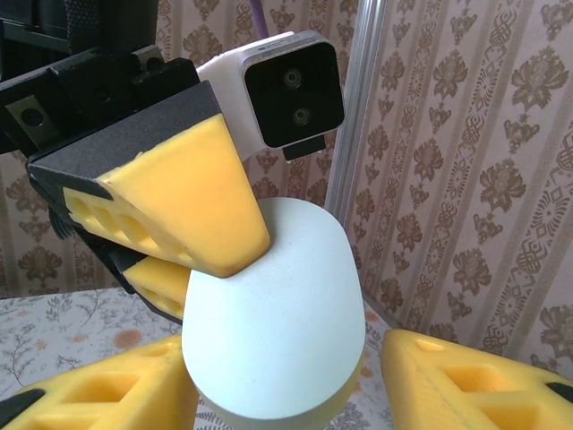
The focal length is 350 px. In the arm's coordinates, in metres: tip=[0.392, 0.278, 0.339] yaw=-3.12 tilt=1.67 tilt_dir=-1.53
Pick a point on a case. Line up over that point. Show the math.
Case: pixel (277, 313)
Spot straight below the gripper: (293, 348)
Gap right in the picture ≈ -0.006 m
Gap up in the picture ≈ -0.015 m (as if seen from straight overhead; perspective puts the point's pixel above the landing spot)
Picture right, in the arm's axes = (cos(yaw), sin(yaw)) = (cos(-3.12), sin(-3.12)) = (-1.000, -0.022)
Picture up, in the arm's axes = (-sin(yaw), cos(yaw)) = (0.022, -1.000)
Move = gap right × picture right + gap up × picture up = -0.006 × (-1.000, -0.022) + (-0.015) × (0.022, -1.000) = (0.006, 0.015) m
Target = tip + move = (0.392, 0.278) + (0.006, 0.015) = (0.398, 0.293) m
Distance to move = √(0.006² + 0.015²) = 0.016 m
Lined up to begin with (within 0.02 m)? 0.016 < 0.02, so yes
